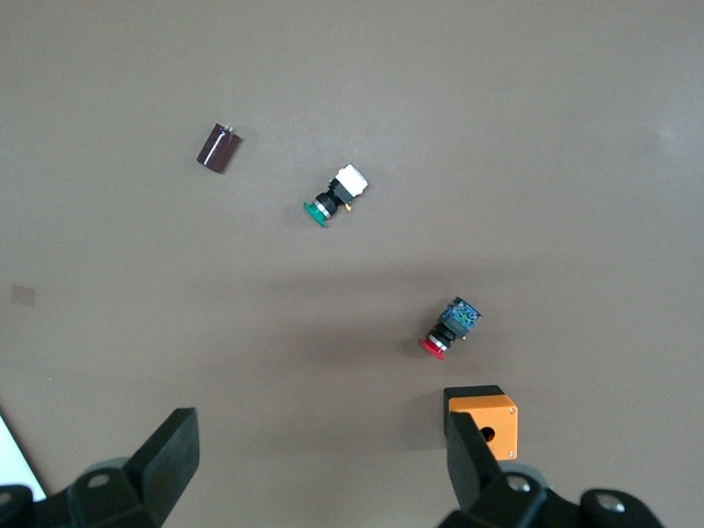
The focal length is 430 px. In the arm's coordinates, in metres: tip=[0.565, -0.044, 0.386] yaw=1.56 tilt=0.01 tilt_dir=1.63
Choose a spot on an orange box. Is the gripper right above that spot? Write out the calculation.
Orange box: at (484, 416)
Where the gripper would land: (339, 277)
Error right in the image ≈ 0.176 m
Error up in the image ≈ -0.166 m
Image right, in the arm's axes = (cos(yaw), sin(yaw)) = (cos(1.56), sin(1.56)) = (0.011, 1.000)
Image up, in the arm's axes = (-sin(yaw), cos(yaw)) = (-1.000, 0.011)
Move = error right · image right + error up · image up = 0.176 · (0.011, 1.000) + (-0.166) · (-1.000, 0.011) = (0.168, 0.174) m
Goal = tip + move = (0.565, -0.044) + (0.168, 0.174) = (0.733, 0.130) m
Distance to move = √(0.168² + 0.174²) = 0.242 m
Lined up (within 0.02 m)? 0.242 ≥ 0.02, so no
